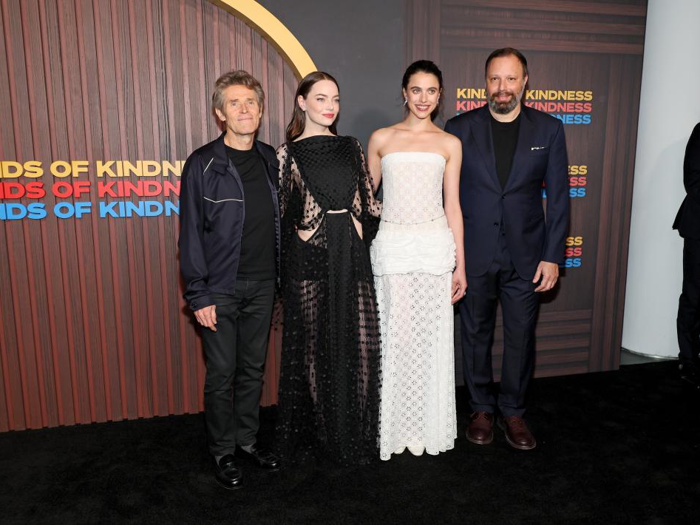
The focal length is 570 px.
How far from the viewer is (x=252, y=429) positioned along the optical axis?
3032 millimetres

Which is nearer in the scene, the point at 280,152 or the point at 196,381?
the point at 280,152

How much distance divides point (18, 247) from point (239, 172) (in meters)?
1.54

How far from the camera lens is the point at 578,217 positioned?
13.8 ft

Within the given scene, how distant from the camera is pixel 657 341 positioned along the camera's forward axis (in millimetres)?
4670

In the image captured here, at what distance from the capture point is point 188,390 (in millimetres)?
3646

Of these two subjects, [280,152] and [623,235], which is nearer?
[280,152]

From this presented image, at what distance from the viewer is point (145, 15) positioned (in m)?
3.23

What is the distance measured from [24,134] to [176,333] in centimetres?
144

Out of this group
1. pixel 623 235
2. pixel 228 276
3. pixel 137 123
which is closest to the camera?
pixel 228 276

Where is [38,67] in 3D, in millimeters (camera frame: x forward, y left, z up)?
(3149, 1737, 1087)

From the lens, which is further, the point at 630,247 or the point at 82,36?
the point at 630,247

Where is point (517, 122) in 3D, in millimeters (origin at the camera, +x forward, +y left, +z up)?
(3161, -921, 773)

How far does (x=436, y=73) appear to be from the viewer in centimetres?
285

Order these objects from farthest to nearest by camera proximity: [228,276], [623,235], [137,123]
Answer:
[623,235], [137,123], [228,276]

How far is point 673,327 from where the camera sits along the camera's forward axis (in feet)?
15.1

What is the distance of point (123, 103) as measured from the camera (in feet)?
10.8

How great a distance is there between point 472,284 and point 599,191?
1635 millimetres

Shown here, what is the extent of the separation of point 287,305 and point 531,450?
158 centimetres

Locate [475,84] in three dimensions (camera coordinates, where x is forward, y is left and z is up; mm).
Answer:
(3836, -842, 1192)

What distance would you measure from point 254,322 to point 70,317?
131cm

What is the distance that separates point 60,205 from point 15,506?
5.29ft

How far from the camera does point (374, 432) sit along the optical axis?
9.83ft
